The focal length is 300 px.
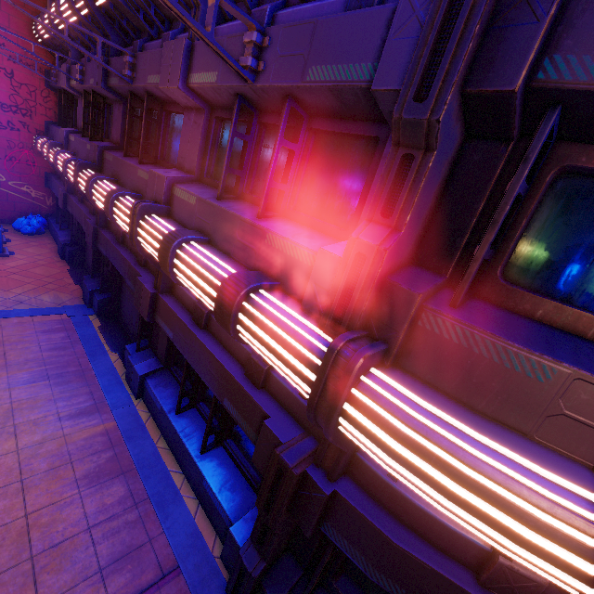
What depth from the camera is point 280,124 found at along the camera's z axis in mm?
3906

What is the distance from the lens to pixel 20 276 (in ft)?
37.0

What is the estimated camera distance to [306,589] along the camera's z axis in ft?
13.1

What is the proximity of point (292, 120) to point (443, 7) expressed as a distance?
2.49 meters

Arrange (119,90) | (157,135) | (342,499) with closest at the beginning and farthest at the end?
(342,499)
(157,135)
(119,90)

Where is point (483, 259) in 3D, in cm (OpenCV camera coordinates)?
(154, -31, 246)

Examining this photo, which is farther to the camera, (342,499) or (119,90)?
(119,90)

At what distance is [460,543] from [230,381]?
342 cm

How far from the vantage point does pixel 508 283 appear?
106 inches

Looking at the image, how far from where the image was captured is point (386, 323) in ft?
8.86

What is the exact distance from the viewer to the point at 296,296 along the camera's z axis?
12.0 ft

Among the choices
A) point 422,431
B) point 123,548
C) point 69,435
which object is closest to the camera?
point 422,431

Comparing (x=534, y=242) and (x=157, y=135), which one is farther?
(x=157, y=135)

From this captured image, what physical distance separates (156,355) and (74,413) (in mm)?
2049

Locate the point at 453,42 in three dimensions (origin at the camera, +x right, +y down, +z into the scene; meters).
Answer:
(1.09, -1.78, 2.07)

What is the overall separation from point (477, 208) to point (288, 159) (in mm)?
2677

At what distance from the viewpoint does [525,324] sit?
2.51m

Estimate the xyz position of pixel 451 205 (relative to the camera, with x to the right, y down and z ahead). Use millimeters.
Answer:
(1450, -858, 2787)

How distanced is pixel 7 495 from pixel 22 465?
553mm

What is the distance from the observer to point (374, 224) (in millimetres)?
2701

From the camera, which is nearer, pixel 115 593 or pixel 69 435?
pixel 115 593

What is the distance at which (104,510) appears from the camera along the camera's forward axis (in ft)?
16.8

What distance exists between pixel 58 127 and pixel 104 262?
869 centimetres
